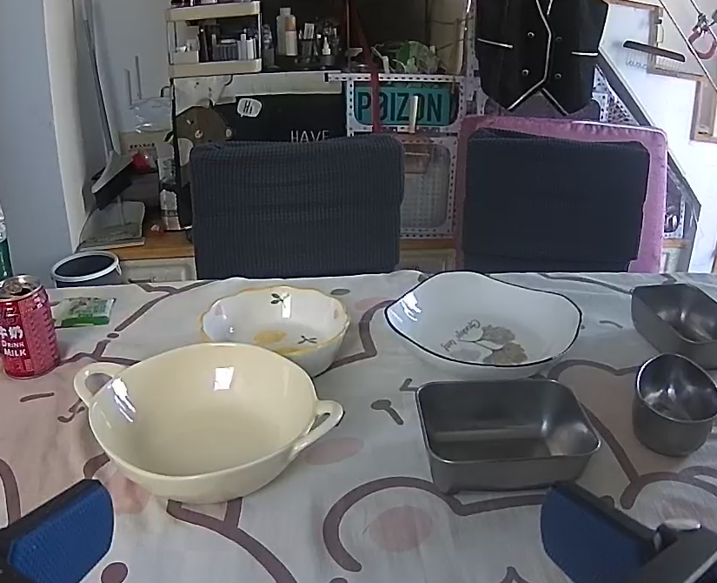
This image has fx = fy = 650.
<question>I'm checking: the spot at [167, 111] further than 1100 millimeters from the camera?</question>
<answer>yep</answer>
<question>How much more depth does the spot at [519, 368] have than the spot at [389, 543] in mm?</question>
<answer>The spot at [519, 368] sits 200 millimeters further back.</answer>
<question>Which has the lower depth value, the spot at [659, 63] or the spot at [2, 574]?</question>
<answer>Closer: the spot at [2, 574]</answer>
<question>In this picture, how far from the camera is the spot at [388, 156] in mm?</question>
<answer>It's about 1172 millimeters away.</answer>
<question>How far is the spot at [519, 368] to the spot at [185, 163] in mm?</question>
<answer>My estimate is 1931 millimeters.</answer>
<question>The spot at [659, 63] from the spot at [389, 543], distance in mm?</question>
<answer>2324 millimeters</answer>
<question>the depth at the spot at [185, 163] in mm?</question>
<answer>Approximately 2303 millimeters.</answer>
<question>How far is the spot at [2, 574] away from the spot at [167, 111] in mm?</question>
<answer>Around 2752 millimeters.</answer>
